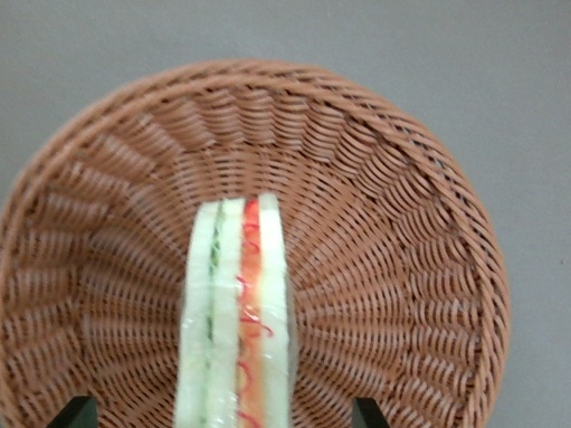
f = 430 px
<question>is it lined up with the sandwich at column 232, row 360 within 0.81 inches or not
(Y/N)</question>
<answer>Y</answer>
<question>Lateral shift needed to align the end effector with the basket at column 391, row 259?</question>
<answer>Right 3.8 inches</answer>
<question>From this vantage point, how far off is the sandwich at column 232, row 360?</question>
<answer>Approx. 7.1 inches</answer>
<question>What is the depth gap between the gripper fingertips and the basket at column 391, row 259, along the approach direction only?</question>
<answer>Approx. 4.8 inches</answer>
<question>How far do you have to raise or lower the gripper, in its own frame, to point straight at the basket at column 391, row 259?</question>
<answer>Up 1.4 inches</answer>
